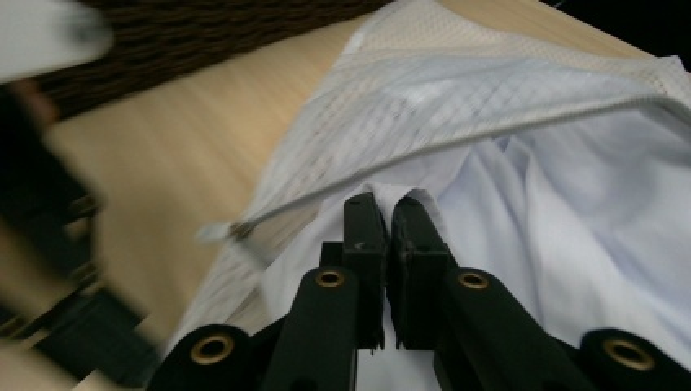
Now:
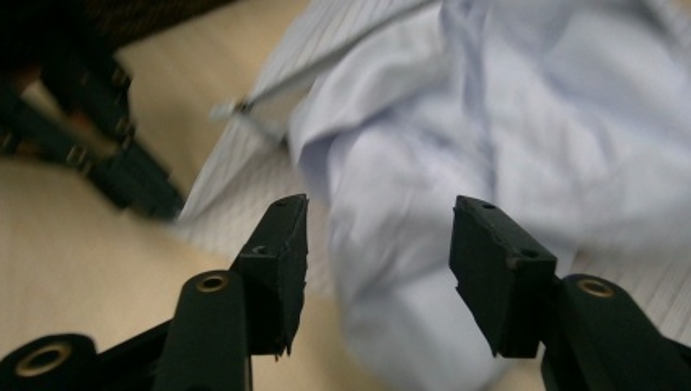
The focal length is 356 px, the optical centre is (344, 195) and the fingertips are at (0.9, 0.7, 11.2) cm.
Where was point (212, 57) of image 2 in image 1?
[204, 126]
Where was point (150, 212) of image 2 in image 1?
[118, 382]
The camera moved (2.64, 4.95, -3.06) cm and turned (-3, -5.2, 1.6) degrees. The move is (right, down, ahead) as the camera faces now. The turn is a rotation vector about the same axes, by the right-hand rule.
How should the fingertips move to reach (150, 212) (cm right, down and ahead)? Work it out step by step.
In image 1: (118, 382)
Lens distortion: small
Corrected for the turn = (118, 382) rotated by (3, 5.2, -1.6) degrees = (170, 356)
Disparity in y = 356 - 212 = 144 px
Pixels from centre = 356 - 195 = 161 px
Depth = (focal length * move down - pixels from centre * move ahead) / disparity = (356 * 4.95 - 161 * (-3.06)) / 144 = (1762.2 - (-492.66)) / 144 = 2254.86 / 144 = 15.7 cm
Right of the camera = (x - centre x) * depth / focal length = (150 - 344) * 15.7 / 356 = -8.6 cm
Down from the camera = (y - centre y) * depth / focal length = (212 - 195) * 15.7 / 356 = 0.7 cm
From the fingertips = (right, down, depth) - fingertips = (-8.6, 0.7, 15.7) - (0.9, 0.7, 11.2) = (-9.5, 0.0, 4.5) cm
Between the fingers? no
